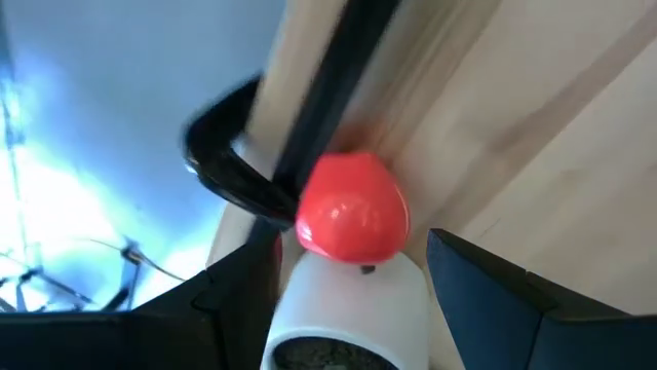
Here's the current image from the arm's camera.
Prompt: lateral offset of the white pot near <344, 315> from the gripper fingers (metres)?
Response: Left 0.004 m.

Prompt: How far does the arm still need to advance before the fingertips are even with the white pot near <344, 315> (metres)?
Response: 0.042 m.

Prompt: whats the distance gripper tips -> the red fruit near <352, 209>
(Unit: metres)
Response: 0.046 m.

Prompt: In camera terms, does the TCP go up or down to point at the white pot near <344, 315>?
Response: Down.

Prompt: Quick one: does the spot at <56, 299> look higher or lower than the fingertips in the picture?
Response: Lower.

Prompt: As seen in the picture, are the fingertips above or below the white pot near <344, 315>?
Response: Above.

